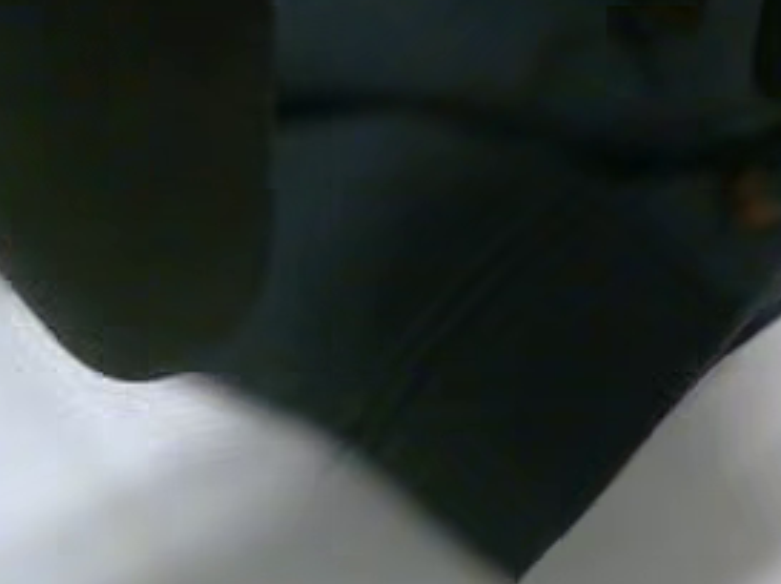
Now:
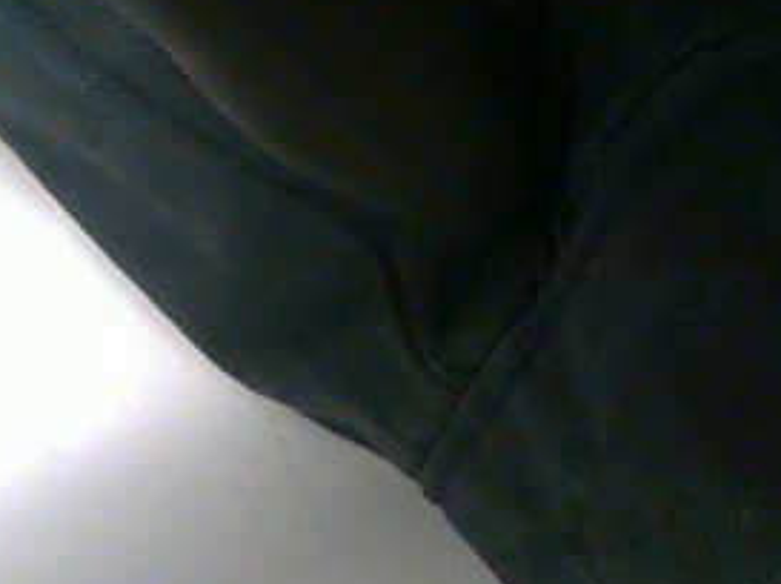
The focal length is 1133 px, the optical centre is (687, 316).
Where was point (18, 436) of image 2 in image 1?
out of view
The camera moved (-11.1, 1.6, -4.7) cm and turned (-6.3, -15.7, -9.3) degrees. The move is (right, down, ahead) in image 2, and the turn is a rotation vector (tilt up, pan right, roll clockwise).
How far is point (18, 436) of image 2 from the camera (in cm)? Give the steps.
Match in image 1: out of view, so can't triangulate
Depth ≈ 14.9 cm
